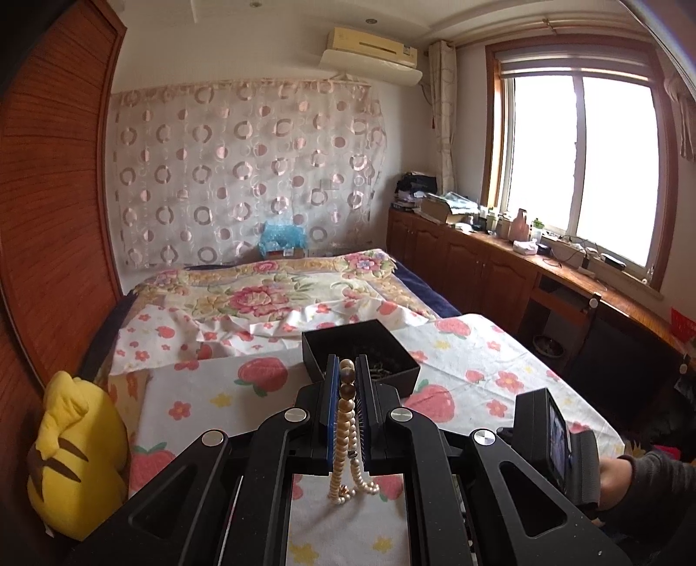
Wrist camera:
- distance from the spot at (373, 425) to the spot at (161, 177) (meters)? Format: JSON
- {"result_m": 2.19}
- Tell me how far it is between the spot at (285, 288) and the spot at (160, 115). Use meters. Format: JSON
- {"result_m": 1.69}
- Between the spot at (381, 309) and the spot at (349, 500), how far is it (meters)? Format: JSON
- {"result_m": 0.81}
- Quick one: depth of the spot at (349, 500) (meters)? Format: JSON
- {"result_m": 0.22}
